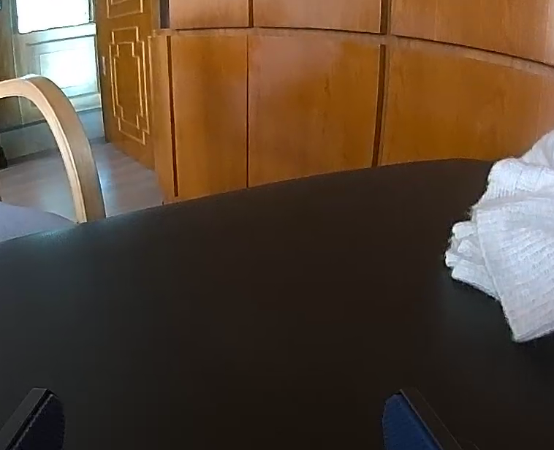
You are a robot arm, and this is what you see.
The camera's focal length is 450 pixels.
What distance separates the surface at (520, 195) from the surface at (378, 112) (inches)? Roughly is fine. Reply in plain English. Estimated: 21in.
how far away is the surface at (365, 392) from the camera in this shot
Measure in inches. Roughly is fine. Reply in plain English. About 8in.
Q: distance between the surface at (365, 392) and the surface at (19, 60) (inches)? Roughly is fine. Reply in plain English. 125in or so.
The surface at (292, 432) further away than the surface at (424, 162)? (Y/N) N
